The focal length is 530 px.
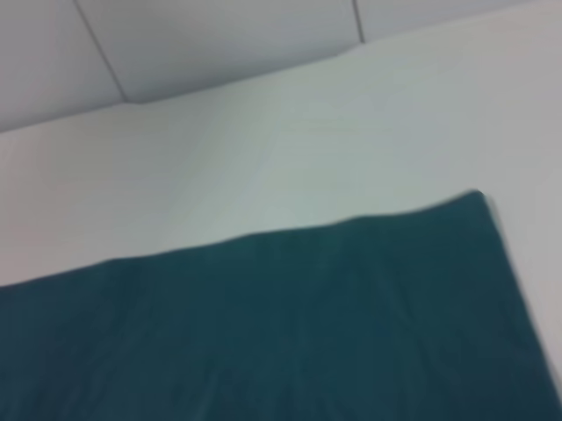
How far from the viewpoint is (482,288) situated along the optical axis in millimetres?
381

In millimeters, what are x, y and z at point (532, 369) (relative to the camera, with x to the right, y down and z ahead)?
(148, 95, 324)

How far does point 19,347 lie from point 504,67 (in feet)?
1.915

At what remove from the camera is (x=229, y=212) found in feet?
1.783

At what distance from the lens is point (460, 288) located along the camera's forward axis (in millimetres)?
386

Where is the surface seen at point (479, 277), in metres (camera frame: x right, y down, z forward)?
(0.140, 0.047, 0.390)

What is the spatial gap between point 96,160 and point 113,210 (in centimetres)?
15.2

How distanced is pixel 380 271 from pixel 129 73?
0.581m

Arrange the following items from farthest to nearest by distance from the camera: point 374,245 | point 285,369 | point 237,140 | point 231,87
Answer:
point 231,87
point 237,140
point 374,245
point 285,369

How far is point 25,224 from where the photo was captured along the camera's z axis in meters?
0.642

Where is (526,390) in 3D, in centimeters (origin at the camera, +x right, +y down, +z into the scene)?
(14.0, 10.5, 31.5)

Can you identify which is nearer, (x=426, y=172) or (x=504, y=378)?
(x=504, y=378)

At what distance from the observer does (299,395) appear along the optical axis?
353 millimetres

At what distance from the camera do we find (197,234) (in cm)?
53.0

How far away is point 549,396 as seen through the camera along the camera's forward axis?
0.308 meters

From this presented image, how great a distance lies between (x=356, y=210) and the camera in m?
0.488

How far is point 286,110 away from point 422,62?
18.6 cm

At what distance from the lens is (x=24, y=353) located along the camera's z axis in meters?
0.462

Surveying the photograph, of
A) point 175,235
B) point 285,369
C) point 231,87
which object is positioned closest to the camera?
point 285,369

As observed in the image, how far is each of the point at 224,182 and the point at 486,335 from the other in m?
0.335

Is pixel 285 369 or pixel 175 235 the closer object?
pixel 285 369

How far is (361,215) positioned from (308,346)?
0.146 m
